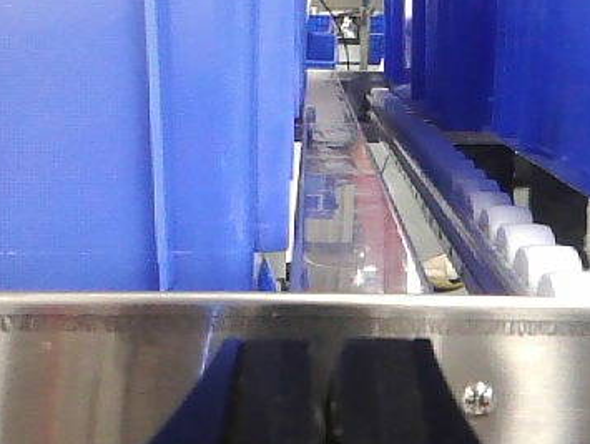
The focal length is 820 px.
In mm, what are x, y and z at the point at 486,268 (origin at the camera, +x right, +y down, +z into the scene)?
(88, 21, 384)

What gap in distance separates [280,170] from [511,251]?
0.140 metres

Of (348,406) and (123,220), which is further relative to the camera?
(123,220)

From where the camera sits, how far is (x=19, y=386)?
0.249 meters

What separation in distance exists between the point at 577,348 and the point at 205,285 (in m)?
0.108

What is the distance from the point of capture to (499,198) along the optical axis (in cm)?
50.2

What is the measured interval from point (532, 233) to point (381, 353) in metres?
0.310

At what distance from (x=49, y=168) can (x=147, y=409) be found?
0.251ft

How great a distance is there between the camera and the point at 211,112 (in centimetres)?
24.1

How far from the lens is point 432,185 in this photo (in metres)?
0.590

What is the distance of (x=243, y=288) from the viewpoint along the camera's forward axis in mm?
261

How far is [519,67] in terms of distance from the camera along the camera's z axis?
1.773 ft

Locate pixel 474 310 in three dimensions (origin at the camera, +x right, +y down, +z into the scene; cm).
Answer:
(5.1, 2.5, 23.8)

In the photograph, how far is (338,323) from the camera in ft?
0.820

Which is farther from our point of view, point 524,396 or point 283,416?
point 524,396

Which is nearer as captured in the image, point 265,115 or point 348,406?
point 348,406

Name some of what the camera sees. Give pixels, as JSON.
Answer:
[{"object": "small screw", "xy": [474, 399]}]

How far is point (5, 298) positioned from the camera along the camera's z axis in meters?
0.240
